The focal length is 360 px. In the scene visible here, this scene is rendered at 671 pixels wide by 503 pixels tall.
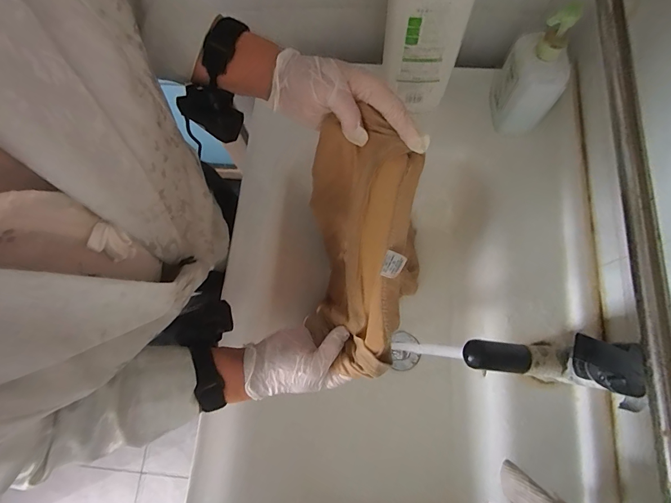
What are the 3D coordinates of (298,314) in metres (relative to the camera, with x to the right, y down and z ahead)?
(-0.054, 0.092, 0.532)

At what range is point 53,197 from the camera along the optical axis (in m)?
0.21

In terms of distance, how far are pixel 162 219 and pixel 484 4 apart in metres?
0.55

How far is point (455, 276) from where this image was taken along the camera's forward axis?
0.61 m

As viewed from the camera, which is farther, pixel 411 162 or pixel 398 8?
pixel 398 8

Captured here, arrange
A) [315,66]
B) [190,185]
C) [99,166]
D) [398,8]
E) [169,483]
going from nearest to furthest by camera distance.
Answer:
[99,166]
[315,66]
[190,185]
[398,8]
[169,483]

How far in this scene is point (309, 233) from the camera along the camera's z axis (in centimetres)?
55.2

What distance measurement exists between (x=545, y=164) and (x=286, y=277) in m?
0.40

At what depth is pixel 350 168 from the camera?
366 millimetres

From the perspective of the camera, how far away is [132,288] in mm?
244

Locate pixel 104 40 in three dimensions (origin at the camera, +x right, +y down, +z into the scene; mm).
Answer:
(-132, -121, 208)

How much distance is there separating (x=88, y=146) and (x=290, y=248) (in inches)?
13.86

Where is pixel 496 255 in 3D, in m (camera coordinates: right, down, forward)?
(0.234, 0.005, 0.525)

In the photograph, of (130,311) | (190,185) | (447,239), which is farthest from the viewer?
(447,239)

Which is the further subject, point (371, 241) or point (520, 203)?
point (520, 203)

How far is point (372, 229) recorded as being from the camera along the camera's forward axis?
0.36m

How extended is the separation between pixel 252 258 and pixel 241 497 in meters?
0.34

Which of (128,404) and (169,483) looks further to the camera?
(169,483)

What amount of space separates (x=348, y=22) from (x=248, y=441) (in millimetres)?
676

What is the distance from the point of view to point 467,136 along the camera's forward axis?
0.55 meters

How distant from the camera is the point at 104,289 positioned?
228 mm

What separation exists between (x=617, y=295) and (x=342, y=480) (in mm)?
450

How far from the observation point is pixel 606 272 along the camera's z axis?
440mm
